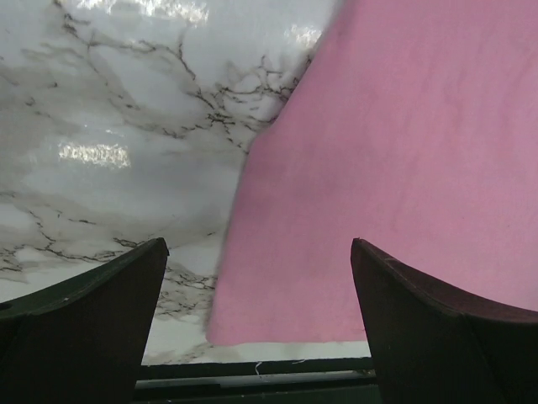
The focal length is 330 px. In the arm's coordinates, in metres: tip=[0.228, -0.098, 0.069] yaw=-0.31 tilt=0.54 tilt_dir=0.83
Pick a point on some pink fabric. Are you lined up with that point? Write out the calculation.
Pink fabric: pixel (400, 146)
Where the gripper would land: (238, 202)
Offset right in the image ≈ 0.104 m
Offset up in the image ≈ 0.029 m
Image right, in the arm's axes = (cos(yaw), sin(yaw)) = (cos(-0.31), sin(-0.31)) = (0.952, -0.305)
Image up, in the arm's axes = (-sin(yaw), cos(yaw)) = (0.305, 0.952)
Move = offset right * image right + offset up * image up = 0.104 * (0.952, -0.305) + 0.029 * (0.305, 0.952) = (0.108, -0.004) m
New position = tip + move = (0.228, -0.098) + (0.108, -0.004) = (0.336, -0.102) m
Length of the move = sqrt(0.108^2 + (-0.004)^2) = 0.108 m
Lined up (within 0.02 m)? 0.108 >= 0.02, so no
